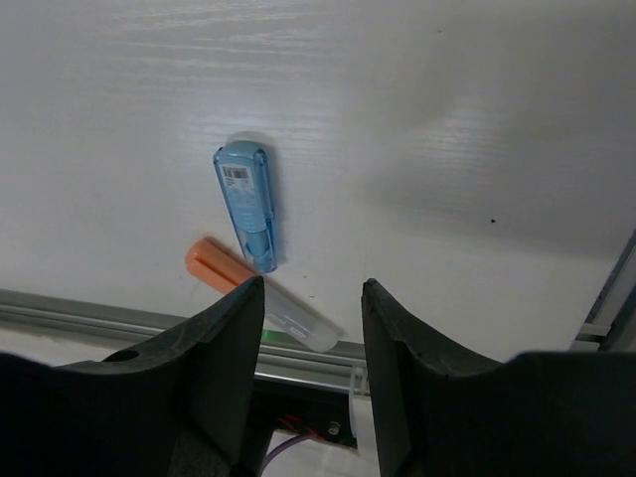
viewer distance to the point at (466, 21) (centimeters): 14.2
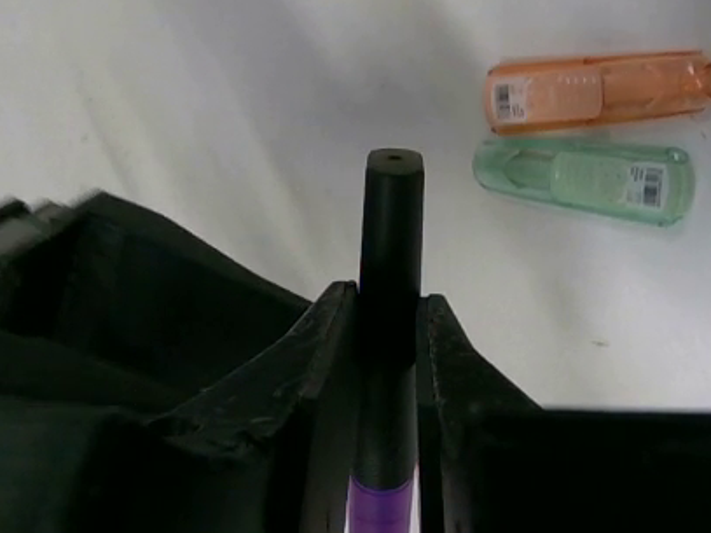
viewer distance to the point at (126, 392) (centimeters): 13.6
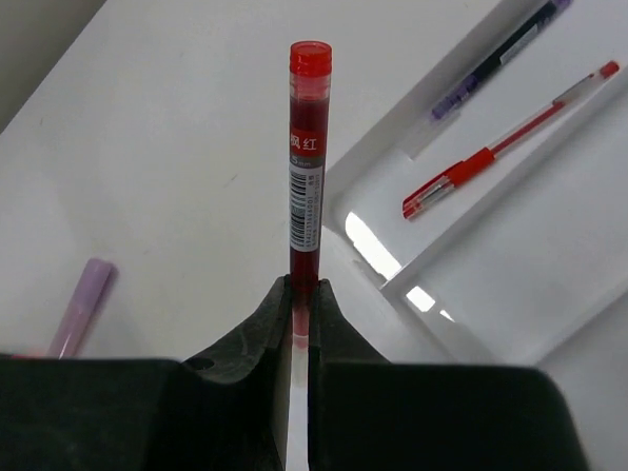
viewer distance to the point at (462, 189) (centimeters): 26.1
